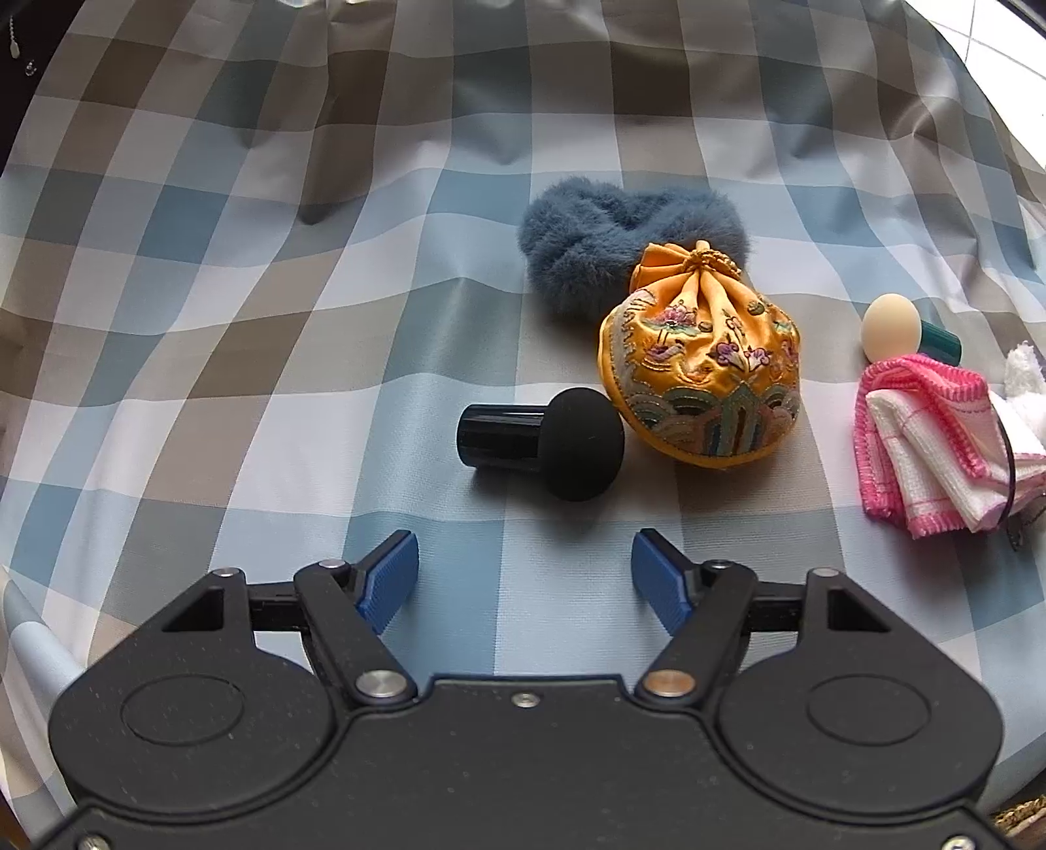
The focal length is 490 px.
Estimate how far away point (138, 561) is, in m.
0.17
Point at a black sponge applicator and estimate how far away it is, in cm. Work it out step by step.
Location: (543, 442)
Edges: (457, 444), (624, 444)
Apparent span = 624 − 457 = 167 px
Physical span ≈ 5.8 cm
Depth = focal length × physical span ÷ apparent span = 490 × 5.8 ÷ 167 = 17.0 cm
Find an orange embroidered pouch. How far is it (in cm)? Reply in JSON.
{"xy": [703, 373], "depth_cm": 14.5}
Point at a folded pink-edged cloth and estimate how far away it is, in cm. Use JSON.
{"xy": [929, 445], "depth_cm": 12.9}
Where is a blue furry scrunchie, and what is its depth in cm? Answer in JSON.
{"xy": [628, 229], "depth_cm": 20.8}
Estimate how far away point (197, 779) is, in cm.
3.4
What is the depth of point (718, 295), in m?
0.16
